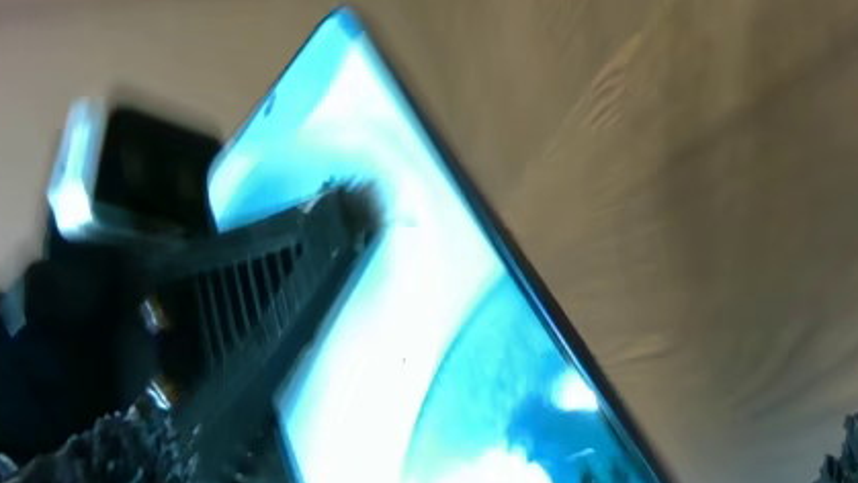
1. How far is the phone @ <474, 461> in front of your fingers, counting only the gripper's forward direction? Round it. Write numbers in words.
Two centimetres
